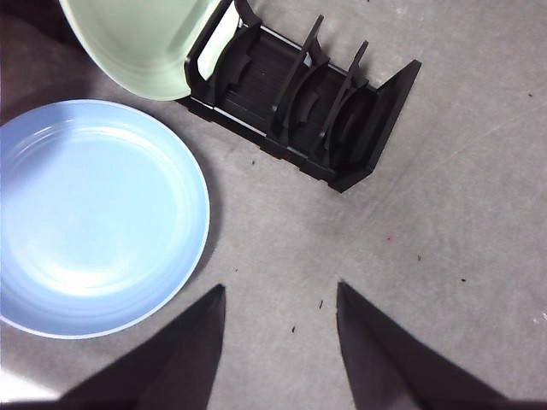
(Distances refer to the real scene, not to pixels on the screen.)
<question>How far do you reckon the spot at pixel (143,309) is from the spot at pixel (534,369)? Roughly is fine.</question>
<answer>Roughly 39 cm</answer>
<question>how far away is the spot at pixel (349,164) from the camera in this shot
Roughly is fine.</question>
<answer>Roughly 36 cm</answer>
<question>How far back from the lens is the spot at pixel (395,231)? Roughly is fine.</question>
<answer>Roughly 40 cm</answer>
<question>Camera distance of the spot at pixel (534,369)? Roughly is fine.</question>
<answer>Roughly 40 cm</answer>
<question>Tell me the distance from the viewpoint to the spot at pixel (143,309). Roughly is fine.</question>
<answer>Roughly 32 cm</answer>
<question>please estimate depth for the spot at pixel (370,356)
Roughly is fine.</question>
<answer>Roughly 9 cm</answer>
